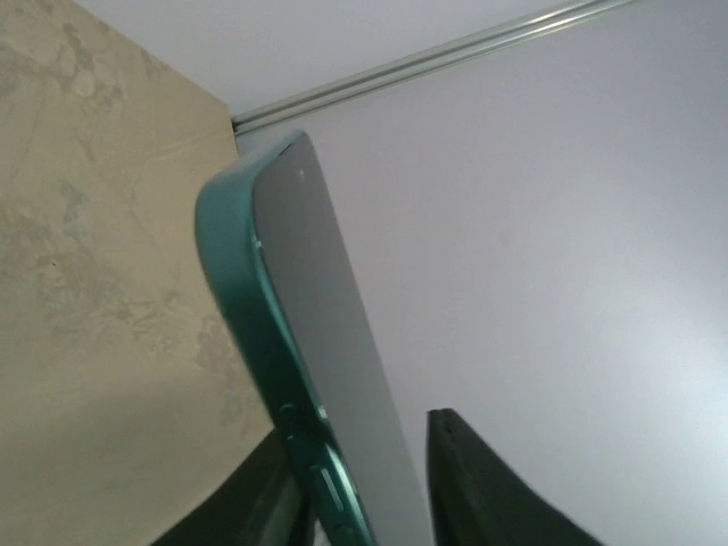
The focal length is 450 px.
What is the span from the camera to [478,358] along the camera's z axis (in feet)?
2.55

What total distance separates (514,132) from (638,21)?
10.15 inches

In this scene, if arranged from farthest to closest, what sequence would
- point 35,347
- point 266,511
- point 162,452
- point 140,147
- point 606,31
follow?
point 606,31 > point 140,147 > point 162,452 > point 35,347 > point 266,511

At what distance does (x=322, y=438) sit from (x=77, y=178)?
467 millimetres

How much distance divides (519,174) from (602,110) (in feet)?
0.55

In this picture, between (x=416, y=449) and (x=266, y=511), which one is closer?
(x=266, y=511)

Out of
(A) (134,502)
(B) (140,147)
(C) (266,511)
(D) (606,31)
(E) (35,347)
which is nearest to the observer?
(C) (266,511)

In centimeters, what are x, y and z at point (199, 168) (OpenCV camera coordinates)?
(-24.4, -15.5, 65.1)

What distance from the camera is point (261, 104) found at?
2.686ft

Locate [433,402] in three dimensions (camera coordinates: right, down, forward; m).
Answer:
(0.123, 0.229, 0.797)

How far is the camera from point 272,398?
68 millimetres

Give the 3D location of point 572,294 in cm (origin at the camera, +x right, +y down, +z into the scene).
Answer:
(34.8, 3.3, 74.3)

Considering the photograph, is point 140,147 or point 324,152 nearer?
point 140,147

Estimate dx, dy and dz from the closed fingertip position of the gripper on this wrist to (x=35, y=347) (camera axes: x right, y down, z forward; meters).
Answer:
(-0.264, 0.024, 0.254)

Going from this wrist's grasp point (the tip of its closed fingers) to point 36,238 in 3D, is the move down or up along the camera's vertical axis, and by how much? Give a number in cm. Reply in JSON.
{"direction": "up", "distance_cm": 6.4}

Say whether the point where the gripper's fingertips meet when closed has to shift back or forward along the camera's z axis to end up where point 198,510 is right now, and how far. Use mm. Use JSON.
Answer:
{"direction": "back", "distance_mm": 39}

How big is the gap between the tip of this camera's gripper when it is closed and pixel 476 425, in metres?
0.75

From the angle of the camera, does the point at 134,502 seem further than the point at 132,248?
No

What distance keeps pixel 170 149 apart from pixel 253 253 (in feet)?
1.98

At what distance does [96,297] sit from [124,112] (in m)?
0.24

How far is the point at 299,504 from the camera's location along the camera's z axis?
78 millimetres

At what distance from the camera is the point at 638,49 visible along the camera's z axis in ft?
2.35

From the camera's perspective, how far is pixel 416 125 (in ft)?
2.60

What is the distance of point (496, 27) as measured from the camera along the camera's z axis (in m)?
0.74

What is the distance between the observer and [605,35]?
0.73m

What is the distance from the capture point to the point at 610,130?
2.388ft

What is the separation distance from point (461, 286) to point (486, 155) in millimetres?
231
